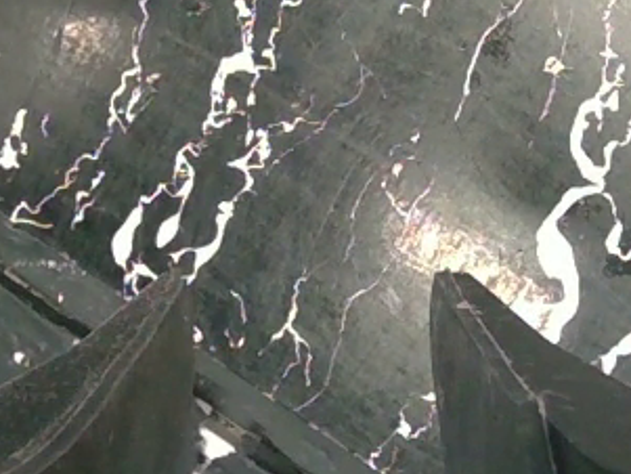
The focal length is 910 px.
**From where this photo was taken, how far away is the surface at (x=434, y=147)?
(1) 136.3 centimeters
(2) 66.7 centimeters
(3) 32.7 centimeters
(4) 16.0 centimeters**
(3)

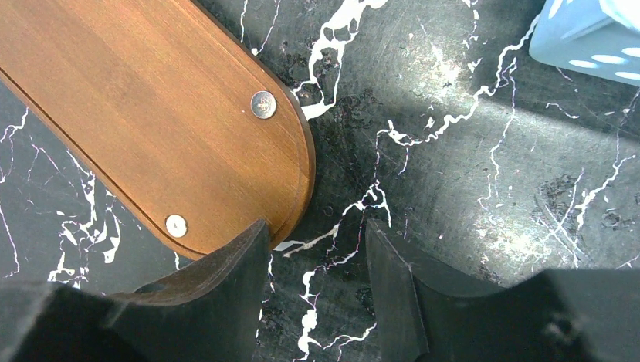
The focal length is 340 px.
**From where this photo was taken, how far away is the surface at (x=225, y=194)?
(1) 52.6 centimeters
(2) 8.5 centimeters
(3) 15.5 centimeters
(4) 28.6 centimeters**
(3)

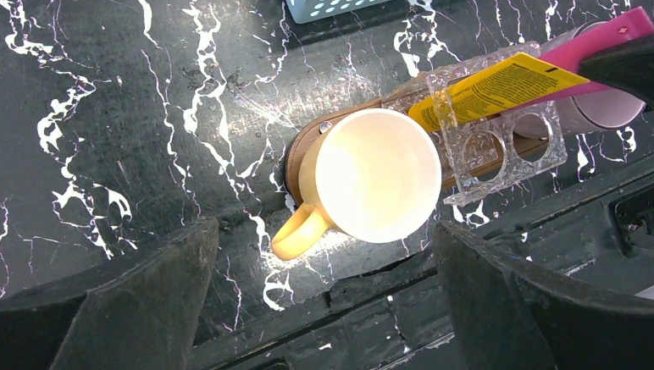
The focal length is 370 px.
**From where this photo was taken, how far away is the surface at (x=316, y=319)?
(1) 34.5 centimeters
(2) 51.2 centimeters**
(1)

